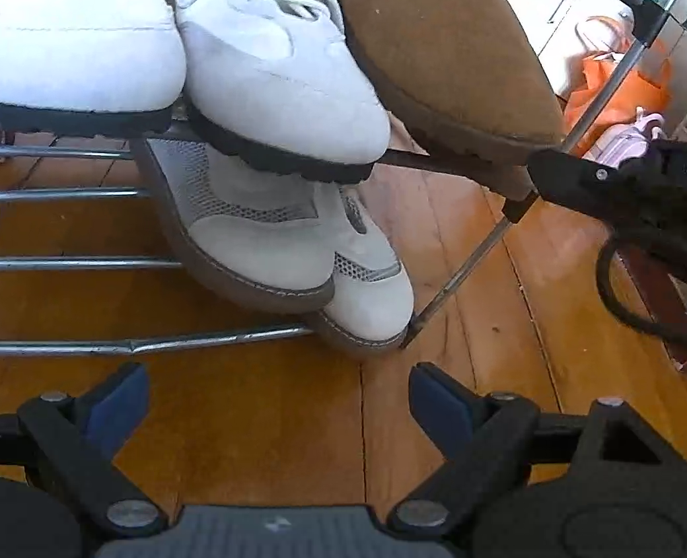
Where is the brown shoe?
The brown shoe is on the upper level of the rack, next to a white shoe.
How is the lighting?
The scene is lit well enough to see clearly, with bright glare on the upper shoes.
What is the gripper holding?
Nothing, its jaws are empty.
Tell me how far into the scene the metal shoe rack @ 26,264 sits, measured from the camera. Use a full sentence.
Looking through the camera, the metal shoe rack @ 26,264 is about 305 millimeters away.
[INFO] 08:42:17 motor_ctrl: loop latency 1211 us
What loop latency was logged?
1211 us
How far away from the viewer does point 576,331 sit? Use a full sentence.
In this image, the depth of point 576,331 is roughly 664 millimeters.
